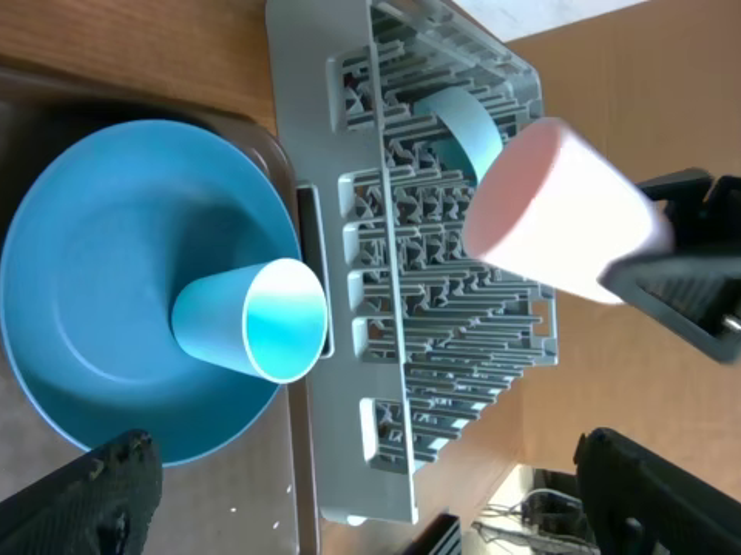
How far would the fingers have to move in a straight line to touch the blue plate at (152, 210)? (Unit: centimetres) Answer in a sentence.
The blue plate at (152, 210) lies roughly 28.5 cm from the fingertips.

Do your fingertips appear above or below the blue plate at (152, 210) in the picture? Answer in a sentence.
In the picture, the fingertips are below the blue plate at (152, 210).

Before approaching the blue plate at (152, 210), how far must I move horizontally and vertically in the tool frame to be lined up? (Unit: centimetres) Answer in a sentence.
To center the blue plate at (152, 210) on the tool axis, the gripper moves 14.2 cm left and 3.3 cm down.

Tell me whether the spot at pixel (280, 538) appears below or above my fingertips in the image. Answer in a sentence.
The spot at pixel (280, 538) appears below the fingertips in the image.

